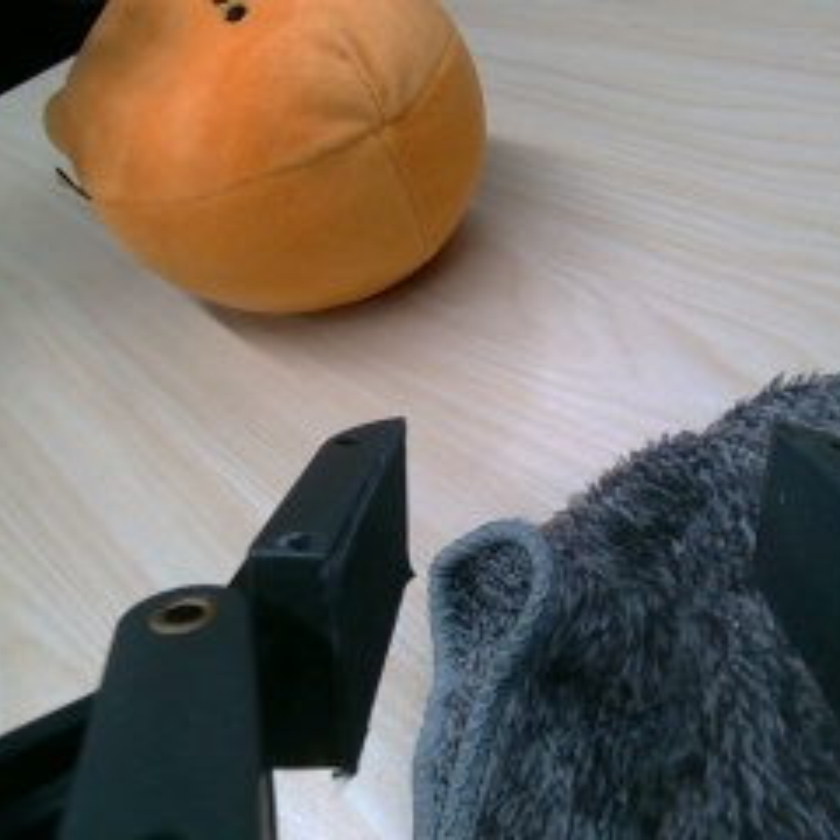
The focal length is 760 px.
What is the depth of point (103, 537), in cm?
22.1
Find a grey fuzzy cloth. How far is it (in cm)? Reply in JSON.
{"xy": [628, 719], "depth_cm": 11.3}
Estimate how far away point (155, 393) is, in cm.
26.0
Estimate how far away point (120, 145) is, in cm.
20.9
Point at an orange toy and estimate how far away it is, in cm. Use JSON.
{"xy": [267, 124], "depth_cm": 19.6}
